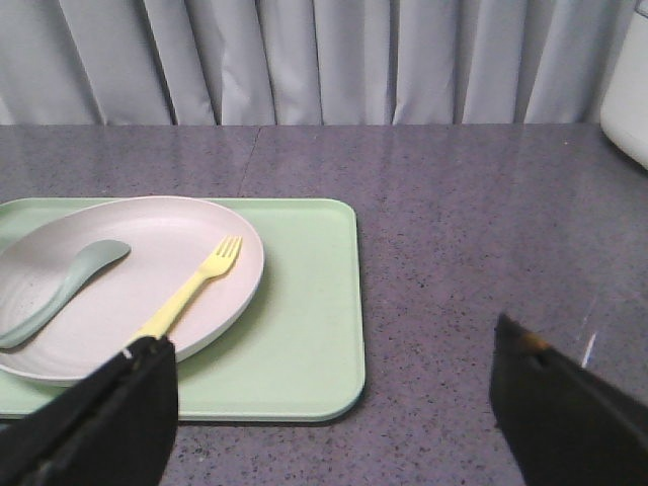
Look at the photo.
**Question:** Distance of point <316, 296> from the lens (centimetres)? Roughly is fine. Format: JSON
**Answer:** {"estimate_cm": 42}

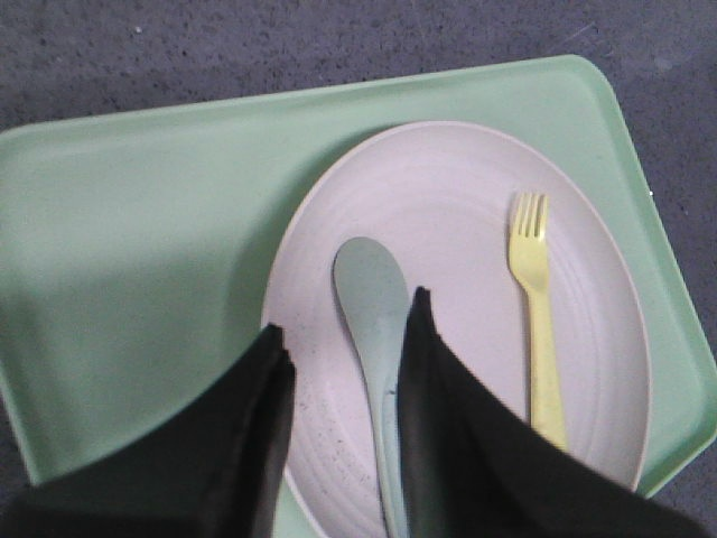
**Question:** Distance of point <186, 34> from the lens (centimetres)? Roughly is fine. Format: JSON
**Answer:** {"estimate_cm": 25}

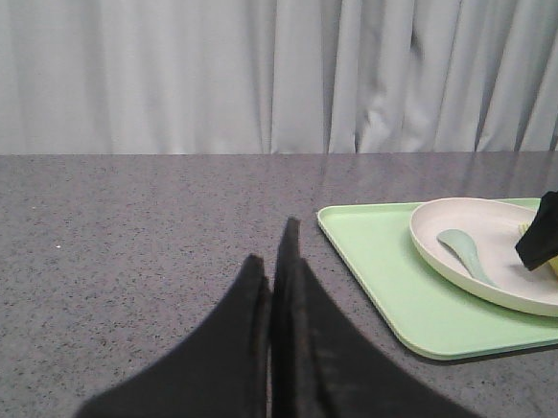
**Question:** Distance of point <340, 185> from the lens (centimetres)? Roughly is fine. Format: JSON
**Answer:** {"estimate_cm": 72}

